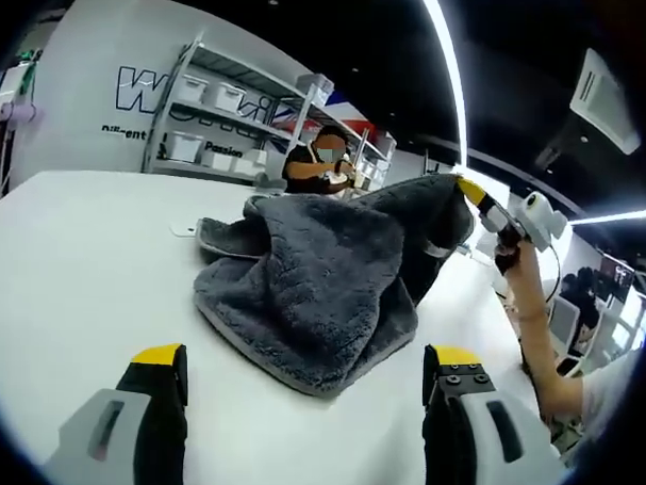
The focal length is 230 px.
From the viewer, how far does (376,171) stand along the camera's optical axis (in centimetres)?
456.9

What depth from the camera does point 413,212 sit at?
23.7cm

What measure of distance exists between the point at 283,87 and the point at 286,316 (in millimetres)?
2681

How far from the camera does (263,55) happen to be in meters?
2.10

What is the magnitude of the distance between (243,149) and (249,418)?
300.8 centimetres

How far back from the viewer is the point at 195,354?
125 mm

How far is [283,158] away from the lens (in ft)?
5.83

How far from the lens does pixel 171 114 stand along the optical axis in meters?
1.67

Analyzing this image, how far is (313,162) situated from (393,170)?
465.0 centimetres

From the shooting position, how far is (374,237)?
213mm

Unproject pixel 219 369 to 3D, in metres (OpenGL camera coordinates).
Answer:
(-0.069, -0.086, -0.123)

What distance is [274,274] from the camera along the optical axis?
0.593 ft

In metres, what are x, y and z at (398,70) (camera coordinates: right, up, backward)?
(1.134, 2.486, -2.426)

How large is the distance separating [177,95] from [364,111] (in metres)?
3.92

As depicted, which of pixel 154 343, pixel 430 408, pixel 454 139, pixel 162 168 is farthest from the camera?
pixel 454 139

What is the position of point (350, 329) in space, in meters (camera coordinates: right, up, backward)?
(0.021, -0.065, -0.157)

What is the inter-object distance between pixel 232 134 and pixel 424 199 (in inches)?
110.03

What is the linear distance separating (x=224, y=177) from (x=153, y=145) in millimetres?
1151

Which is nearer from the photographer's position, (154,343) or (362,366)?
(154,343)

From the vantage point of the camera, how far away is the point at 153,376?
0.06 metres

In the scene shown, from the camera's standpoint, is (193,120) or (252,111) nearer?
(193,120)

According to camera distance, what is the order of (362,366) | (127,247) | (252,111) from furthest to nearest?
(252,111) > (127,247) > (362,366)

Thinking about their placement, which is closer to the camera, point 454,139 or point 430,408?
point 430,408
